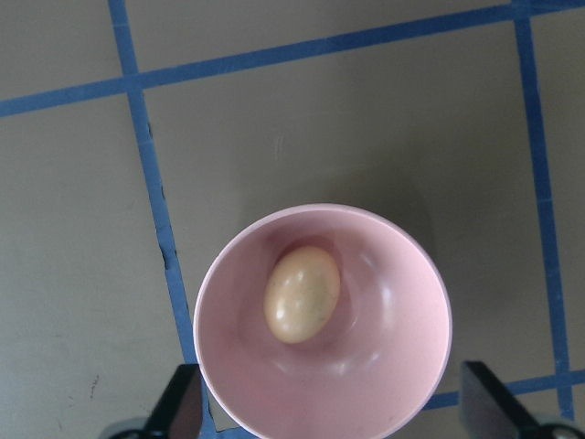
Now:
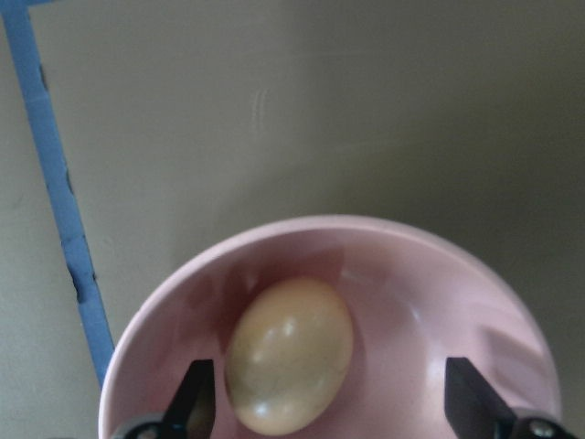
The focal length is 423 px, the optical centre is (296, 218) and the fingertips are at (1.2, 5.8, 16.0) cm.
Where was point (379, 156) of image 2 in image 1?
[353, 174]
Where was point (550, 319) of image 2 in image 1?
[467, 279]
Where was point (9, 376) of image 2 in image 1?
[118, 318]
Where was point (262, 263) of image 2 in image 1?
[282, 238]
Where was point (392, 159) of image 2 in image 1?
[361, 176]
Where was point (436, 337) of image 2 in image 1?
[388, 283]
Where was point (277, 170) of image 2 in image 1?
[290, 184]
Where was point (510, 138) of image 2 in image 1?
[437, 162]
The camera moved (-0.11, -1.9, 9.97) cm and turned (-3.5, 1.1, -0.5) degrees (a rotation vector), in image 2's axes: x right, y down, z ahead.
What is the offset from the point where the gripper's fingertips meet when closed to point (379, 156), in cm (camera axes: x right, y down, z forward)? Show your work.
Same point in image 1: (353, 174)
Lens distortion: small
Without the rotation = (353, 174) rotated by (3.5, -1.1, 0.5) degrees = (346, 148)
Disparity in x = 346 - 379 = -33 px
Pixels from centre = 346 - 296 = 50 px
Depth = (focal length · move right - pixels from centre · move ahead) / disparity = (423 · (-0.11) - 50 · 9.97) / (-33) = (-46.53 - 498.5) / (-33) = -545.03 / (-33) = 16.5 cm
Right of the camera = (x - centre x) · depth / focal length = (379 - 296) · 16.5 / 423 = 3.2 cm
Down from the camera = (y - centre y) · depth / focal length = (156 - 218) · 16.5 / 423 = -2.4 cm
From the fingertips = (right, down, depth) - fingertips = (3.2, -2.4, 16.5) - (1.2, 5.8, 16.0) = (2.0, -8.2, 0.5) cm
Is that point where the fingertips would close? no
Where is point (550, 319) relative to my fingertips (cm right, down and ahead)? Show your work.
Same point in image 1: (467, 279)
Lens distortion: small
Without the rotation = (467, 279) rotated by (3.5, -1.1, 0.5) degrees = (456, 254)
Disparity in x = 456 - 550 = -94 px
Pixels from centre = 456 - 296 = 160 px
Depth = (focal length · move right - pixels from centre · move ahead) / disparity = (423 · (-0.11) - 160 · 9.97) / (-94) = (-46.53 - 1595.2) / (-94) = -1641.73 / (-94) = 17.5 cm
Right of the camera = (x - centre x) · depth / focal length = (550 - 296) · 17.5 / 423 = 10.5 cm
Down from the camera = (y - centre y) · depth / focal length = (319 - 218) · 17.5 / 423 = 4.2 cm
From the fingertips = (right, down, depth) - fingertips = (10.5, 4.2, 17.5) - (1.2, 5.8, 16.0) = (9.3, -1.6, 1.5) cm
Is that point where the fingertips would close? no
